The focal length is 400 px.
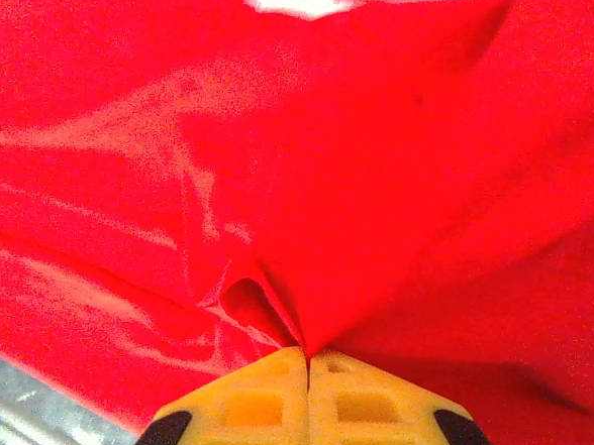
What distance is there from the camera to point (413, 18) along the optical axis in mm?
112

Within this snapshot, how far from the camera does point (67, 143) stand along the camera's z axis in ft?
0.640

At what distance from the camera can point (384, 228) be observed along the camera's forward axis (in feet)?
0.395

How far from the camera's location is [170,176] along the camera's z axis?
173 mm

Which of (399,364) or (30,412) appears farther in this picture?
(30,412)

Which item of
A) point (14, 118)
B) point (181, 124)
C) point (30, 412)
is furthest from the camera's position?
point (30, 412)

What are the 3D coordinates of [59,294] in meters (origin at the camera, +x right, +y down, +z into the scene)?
(-0.146, 0.044, 0.246)

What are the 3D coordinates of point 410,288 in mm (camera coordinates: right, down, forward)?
(33, 19, 115)

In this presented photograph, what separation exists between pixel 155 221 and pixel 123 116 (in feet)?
0.159

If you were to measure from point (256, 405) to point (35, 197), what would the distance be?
8.08 inches

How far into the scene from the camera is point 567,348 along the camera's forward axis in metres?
0.115

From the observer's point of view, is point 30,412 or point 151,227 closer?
point 151,227

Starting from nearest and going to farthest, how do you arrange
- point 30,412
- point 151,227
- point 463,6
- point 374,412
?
1. point 374,412
2. point 463,6
3. point 151,227
4. point 30,412

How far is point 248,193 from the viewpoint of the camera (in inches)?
6.12

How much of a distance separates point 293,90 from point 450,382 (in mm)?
110

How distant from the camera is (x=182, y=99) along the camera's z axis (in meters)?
0.160

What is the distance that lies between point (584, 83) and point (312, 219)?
8.4cm

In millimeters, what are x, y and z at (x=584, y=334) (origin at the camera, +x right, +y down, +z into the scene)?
(85, 33, 113)

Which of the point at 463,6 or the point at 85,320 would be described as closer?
the point at 463,6

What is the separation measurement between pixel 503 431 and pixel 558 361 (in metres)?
0.030

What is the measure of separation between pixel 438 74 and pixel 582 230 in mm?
60

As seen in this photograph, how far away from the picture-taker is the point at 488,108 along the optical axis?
0.107 meters

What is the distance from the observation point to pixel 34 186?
21.7 cm
